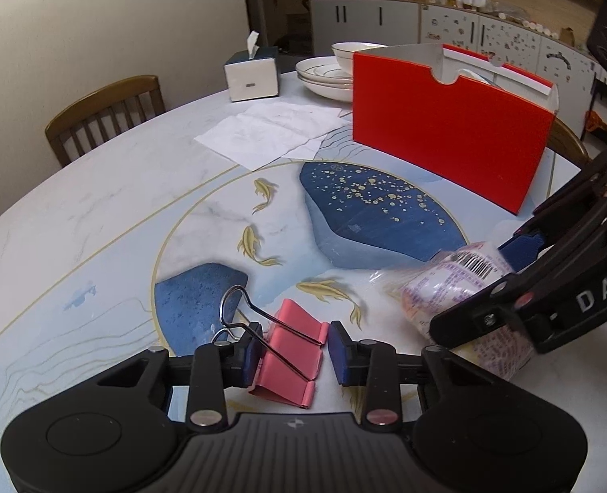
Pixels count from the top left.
Work out how far the worktop at (98, 198) is from the camera's viewpoint.
[A] 141 mm
[B] 299 mm

[B]

Of the two, the binder clip at (287, 353) and point (423, 468), which is closest to the camera?
[A] the binder clip at (287, 353)
[B] point (423, 468)

[B]

the depth at point (51, 306)?
[A] 118 mm
[B] 191 mm

[B]

What's the camera's distance to point (183, 180)?
[A] 303 mm
[B] 456 mm

[A]

Which has the larger distance to the camera, point (468, 165) or point (212, 394)?
[A] point (468, 165)
[B] point (212, 394)

[A]

Between the worktop at (98, 198) and point (51, 306), what's the distance?
[A] 157 mm
[B] 280 mm

[A]

Could you tell me how far apart the binder clip at (287, 353) and point (468, 165) really are?
[A] 240 mm
[B] 359 mm

[A]

Is point (485, 306) more in the foreground than point (366, 208)?
[A] No
[B] Yes

[B]

